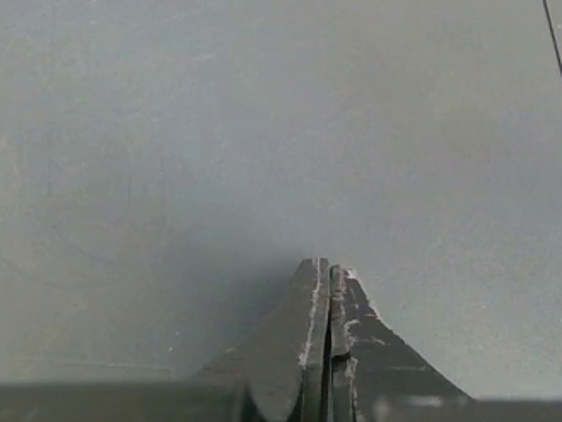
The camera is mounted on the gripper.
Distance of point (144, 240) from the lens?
Around 16.3 cm.
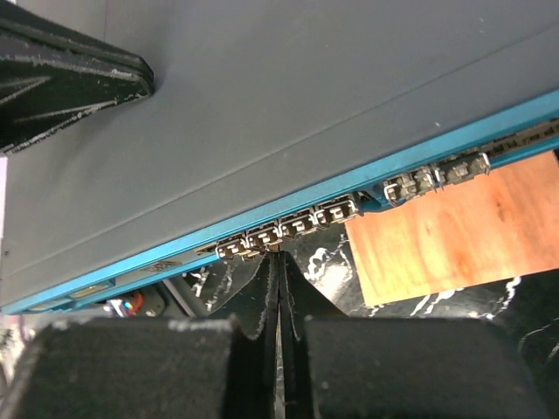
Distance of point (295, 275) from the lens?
Around 11.1 cm.
